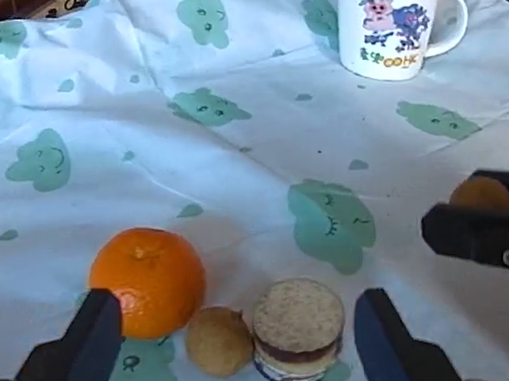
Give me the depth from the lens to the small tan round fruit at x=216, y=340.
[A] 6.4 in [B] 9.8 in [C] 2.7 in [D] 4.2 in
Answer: [A] 6.4 in
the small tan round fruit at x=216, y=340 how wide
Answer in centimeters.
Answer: 2.3 cm
